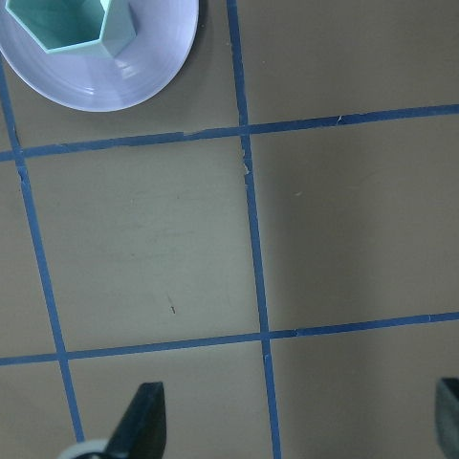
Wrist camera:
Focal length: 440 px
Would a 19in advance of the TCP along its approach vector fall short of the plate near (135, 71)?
no
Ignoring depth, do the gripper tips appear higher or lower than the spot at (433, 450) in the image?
higher
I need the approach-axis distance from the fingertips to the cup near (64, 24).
about 28.0cm
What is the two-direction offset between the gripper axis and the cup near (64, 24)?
left 20.0cm, up 22.1cm
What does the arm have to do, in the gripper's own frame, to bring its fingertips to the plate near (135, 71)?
left 14.4cm, up 18.6cm, forward 31.1cm
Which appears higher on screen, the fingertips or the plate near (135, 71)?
the plate near (135, 71)
